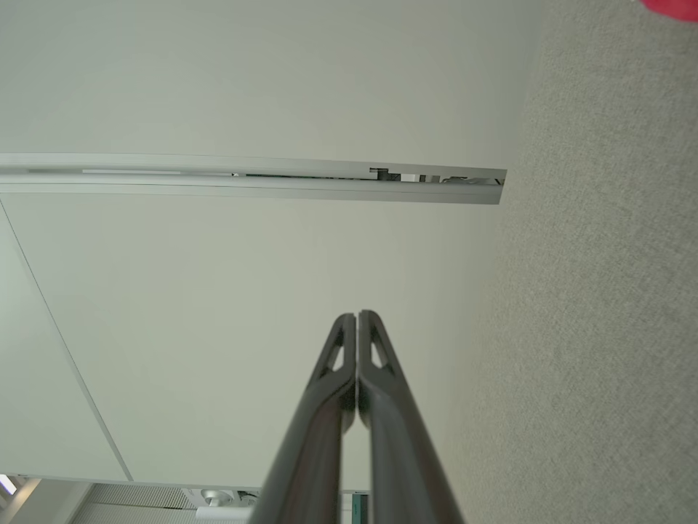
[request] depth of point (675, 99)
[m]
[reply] approx. 0.171 meters
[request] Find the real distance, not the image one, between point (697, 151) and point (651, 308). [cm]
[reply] approx. 7.3 centimeters
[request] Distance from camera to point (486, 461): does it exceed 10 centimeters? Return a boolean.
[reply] true
